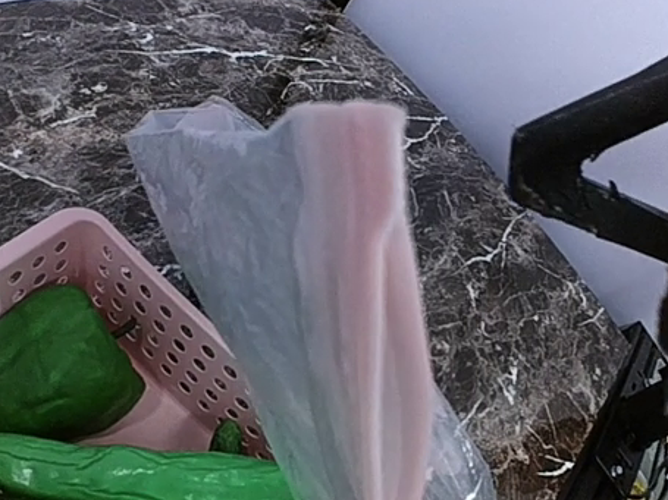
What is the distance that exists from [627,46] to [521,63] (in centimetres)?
16.0

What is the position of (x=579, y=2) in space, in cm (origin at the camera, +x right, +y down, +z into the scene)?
(33.0, -35.1, 58.2)

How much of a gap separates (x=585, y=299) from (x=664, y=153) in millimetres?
232

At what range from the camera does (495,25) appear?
2.219 feet

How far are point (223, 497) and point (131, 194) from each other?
0.809 feet

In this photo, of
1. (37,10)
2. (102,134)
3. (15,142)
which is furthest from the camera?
(37,10)

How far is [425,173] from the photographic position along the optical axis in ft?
1.852

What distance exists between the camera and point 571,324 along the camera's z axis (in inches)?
21.45

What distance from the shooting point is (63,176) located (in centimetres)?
33.8

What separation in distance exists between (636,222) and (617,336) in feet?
1.938

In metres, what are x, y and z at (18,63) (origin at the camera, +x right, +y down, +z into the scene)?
(-0.286, -0.172, 0.375)

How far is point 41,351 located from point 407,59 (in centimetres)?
73.7

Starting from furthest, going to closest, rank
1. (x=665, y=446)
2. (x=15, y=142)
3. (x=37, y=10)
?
(x=665, y=446) > (x=37, y=10) > (x=15, y=142)

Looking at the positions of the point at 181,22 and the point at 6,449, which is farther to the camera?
the point at 181,22

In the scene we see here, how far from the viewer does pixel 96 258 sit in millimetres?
251

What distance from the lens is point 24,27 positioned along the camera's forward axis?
403mm

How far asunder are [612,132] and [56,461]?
231 mm

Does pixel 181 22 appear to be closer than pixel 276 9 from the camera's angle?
Yes

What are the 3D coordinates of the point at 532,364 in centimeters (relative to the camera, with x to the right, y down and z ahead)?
(19.8, 11.3, 46.6)

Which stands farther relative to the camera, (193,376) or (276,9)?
(276,9)

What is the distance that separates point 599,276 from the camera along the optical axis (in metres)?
0.681

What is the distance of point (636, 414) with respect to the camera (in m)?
0.456

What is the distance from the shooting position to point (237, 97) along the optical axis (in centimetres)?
48.7
